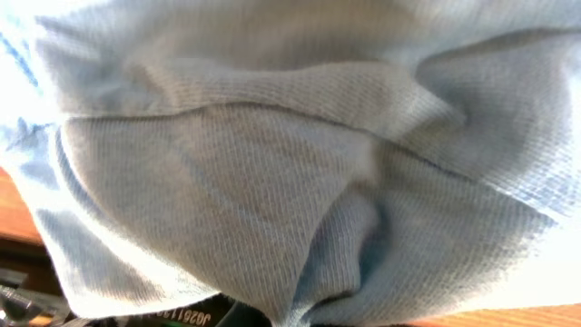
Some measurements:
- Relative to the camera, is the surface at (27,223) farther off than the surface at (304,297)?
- yes
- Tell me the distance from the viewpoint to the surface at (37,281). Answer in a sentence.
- The range from the camera to the surface at (37,281) is 18.1 cm.
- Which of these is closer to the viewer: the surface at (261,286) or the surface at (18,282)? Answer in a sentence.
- Looking at the surface at (261,286) and the surface at (18,282), the camera sits closer to the surface at (261,286).
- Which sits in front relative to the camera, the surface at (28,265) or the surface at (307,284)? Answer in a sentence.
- Of the surface at (28,265) and the surface at (307,284), nearest the camera position is the surface at (307,284).
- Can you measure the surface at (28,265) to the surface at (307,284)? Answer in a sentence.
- The distance from the surface at (28,265) to the surface at (307,284) is 20.6 cm.
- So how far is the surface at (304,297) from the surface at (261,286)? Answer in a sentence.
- The segment joining the surface at (304,297) and the surface at (261,286) has a length of 1.0 cm.
